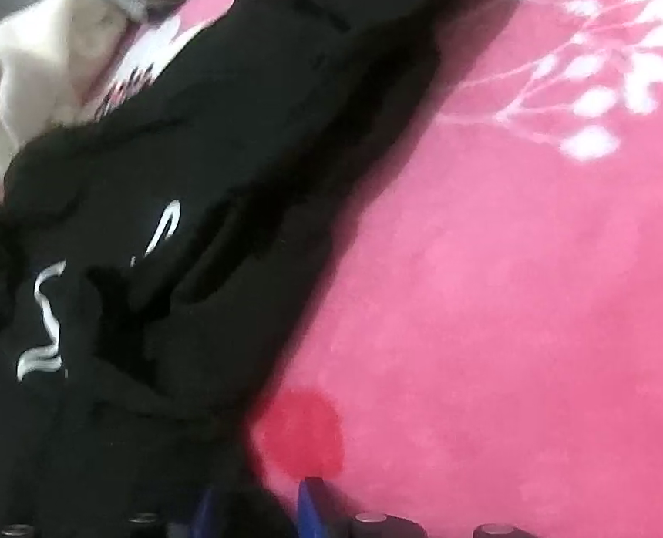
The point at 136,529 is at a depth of 79mm.
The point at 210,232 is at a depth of 223mm.
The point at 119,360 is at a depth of 210mm.
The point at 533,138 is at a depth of 163mm.
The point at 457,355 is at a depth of 148mm.
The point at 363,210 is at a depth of 194mm.
